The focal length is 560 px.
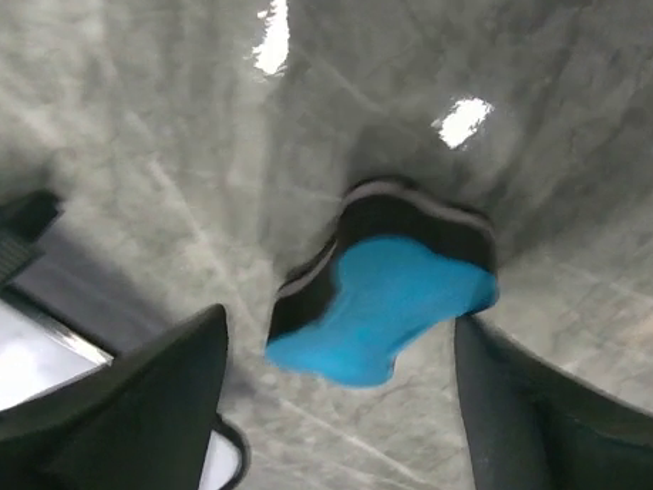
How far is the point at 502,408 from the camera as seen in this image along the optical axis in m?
0.10

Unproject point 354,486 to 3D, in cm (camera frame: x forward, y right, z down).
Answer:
(32.9, 1.7, 14.3)

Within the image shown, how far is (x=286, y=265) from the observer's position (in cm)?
16.7

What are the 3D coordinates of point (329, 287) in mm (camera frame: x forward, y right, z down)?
(134, 1, 10)

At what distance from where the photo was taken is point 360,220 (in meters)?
0.12

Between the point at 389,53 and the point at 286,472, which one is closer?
the point at 389,53

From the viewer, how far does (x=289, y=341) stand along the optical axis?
147 mm

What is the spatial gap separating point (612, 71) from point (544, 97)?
0.040 feet

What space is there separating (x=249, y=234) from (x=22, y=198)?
0.07m

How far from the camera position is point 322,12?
0.10m

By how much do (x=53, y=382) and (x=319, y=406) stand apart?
10.6cm

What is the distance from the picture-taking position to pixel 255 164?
0.451ft

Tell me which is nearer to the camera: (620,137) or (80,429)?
(80,429)

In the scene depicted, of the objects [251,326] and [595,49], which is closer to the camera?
[595,49]

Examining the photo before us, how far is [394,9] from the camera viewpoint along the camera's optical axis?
0.321 feet

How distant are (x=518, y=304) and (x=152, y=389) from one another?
10.0 cm

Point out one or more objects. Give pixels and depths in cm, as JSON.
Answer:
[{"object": "small blue foam eraser", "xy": [381, 304], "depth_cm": 12.7}]

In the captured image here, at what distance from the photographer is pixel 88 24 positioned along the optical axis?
0.12 meters
